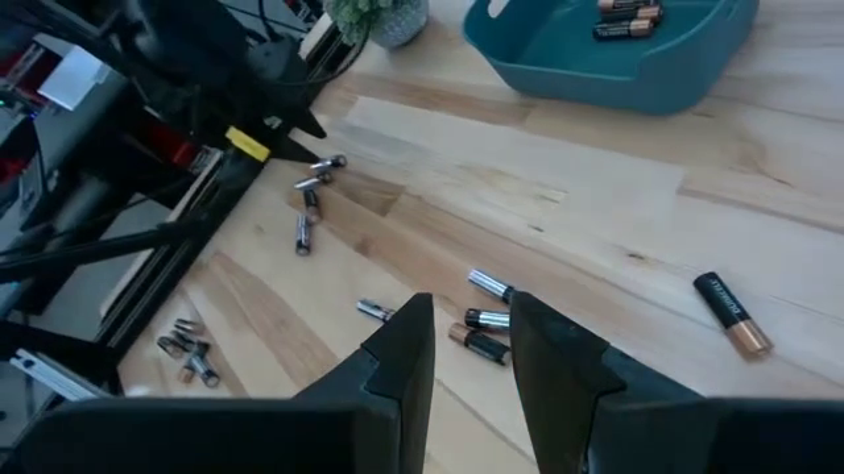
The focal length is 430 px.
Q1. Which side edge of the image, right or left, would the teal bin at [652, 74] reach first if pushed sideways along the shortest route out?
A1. right

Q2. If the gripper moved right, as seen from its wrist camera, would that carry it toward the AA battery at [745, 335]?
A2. yes

